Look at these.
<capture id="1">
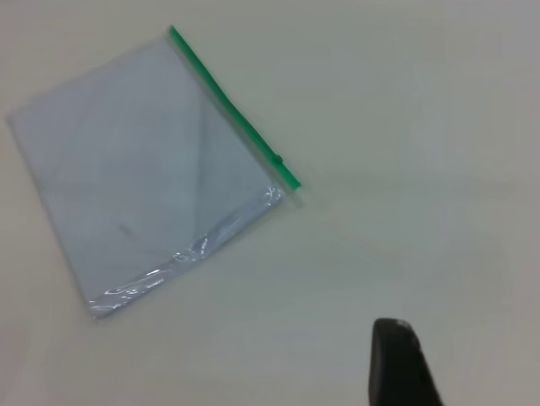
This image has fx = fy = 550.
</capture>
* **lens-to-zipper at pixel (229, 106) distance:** 63.1 cm.
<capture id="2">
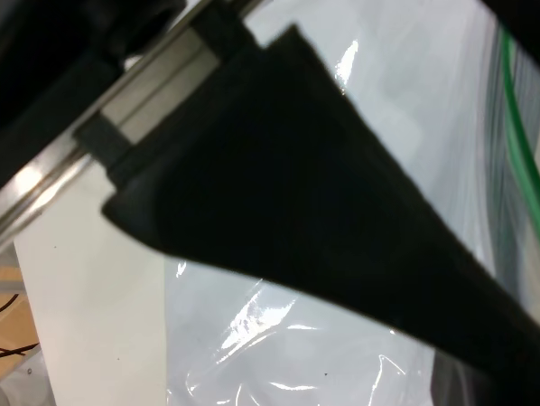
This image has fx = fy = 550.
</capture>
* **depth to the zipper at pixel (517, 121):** 20.0 cm.
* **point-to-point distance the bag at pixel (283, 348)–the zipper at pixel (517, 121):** 13.1 cm.
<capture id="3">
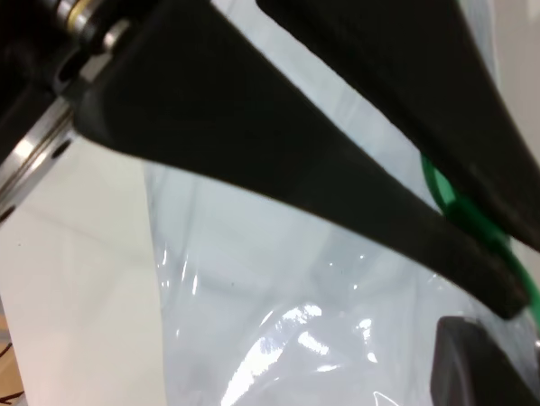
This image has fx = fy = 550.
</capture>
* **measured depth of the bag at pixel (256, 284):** 26.4 cm.
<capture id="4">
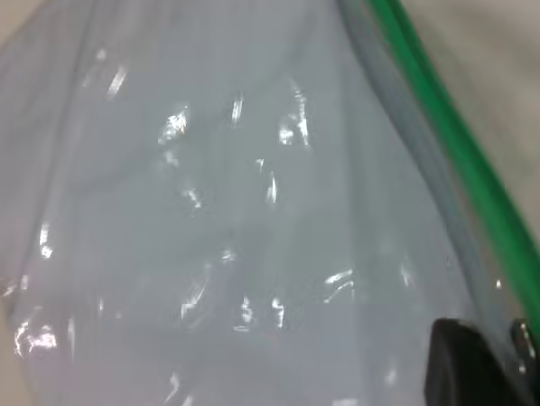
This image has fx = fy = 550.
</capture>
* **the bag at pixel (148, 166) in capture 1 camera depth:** 60.8 cm.
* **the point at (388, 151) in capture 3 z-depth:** 23.9 cm.
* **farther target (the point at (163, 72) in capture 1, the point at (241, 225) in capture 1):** The point at (163, 72) in capture 1.
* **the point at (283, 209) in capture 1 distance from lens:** 55.7 cm.
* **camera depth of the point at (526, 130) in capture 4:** 19.2 cm.
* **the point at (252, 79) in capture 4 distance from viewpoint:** 23.6 cm.
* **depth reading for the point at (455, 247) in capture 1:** 51.2 cm.
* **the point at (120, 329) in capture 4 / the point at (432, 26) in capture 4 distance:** 17.9 cm.
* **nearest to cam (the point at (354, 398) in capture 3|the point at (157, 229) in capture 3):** The point at (354, 398) in capture 3.
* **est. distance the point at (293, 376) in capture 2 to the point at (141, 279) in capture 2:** 10.6 cm.
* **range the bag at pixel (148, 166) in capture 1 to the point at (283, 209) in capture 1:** 16.3 cm.
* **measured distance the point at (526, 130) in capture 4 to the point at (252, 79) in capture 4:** 11.0 cm.
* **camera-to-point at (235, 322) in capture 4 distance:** 21.5 cm.
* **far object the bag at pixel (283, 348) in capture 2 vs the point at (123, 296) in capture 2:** The point at (123, 296) in capture 2.
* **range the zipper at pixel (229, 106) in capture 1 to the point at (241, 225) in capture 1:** 15.5 cm.
